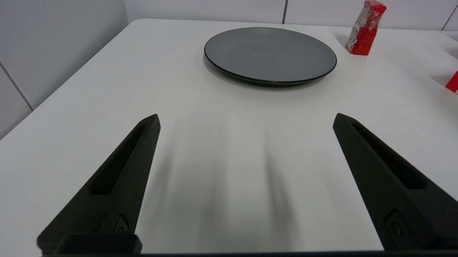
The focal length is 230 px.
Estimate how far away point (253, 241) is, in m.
0.174
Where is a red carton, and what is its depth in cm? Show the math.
Location: (363, 32)
Edge pixels: (354, 23), (376, 32)
Size in pixels = √((376 − 354)² + (32 − 23)²) = 24 px
Actual size ≈ 4.4 cm
Distance from the camera = focal length × actual size / size in pixels = 230 × 4.4 / 24 = 42.2 cm
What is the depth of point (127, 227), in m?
0.079
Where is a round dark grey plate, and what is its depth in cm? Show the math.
Location: (269, 55)
Edge pixels: (204, 48), (336, 63)
Size in pixels = √((336 − 204)² + (63 − 48)²) = 133 px
Actual size ≈ 22.3 cm
Distance from the camera = focal length × actual size / size in pixels = 230 × 22.3 / 133 = 38.6 cm
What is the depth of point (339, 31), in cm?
55.1
